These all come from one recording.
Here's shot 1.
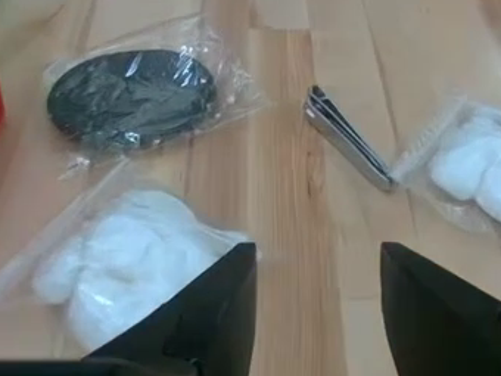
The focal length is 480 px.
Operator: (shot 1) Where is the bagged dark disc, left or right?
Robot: left
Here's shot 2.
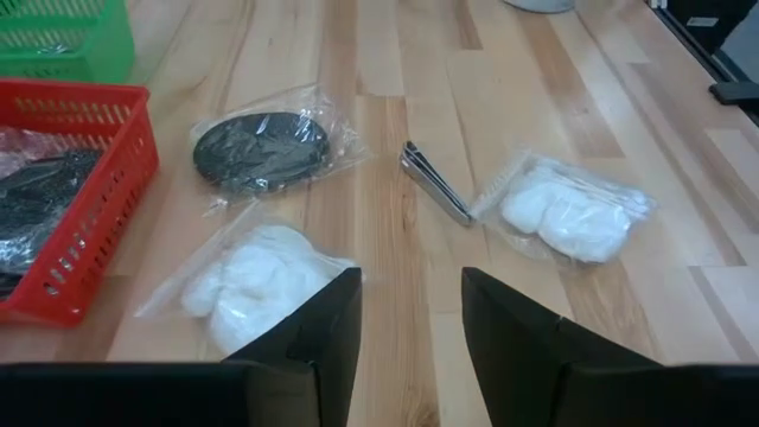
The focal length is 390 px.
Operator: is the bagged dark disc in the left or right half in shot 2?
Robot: left
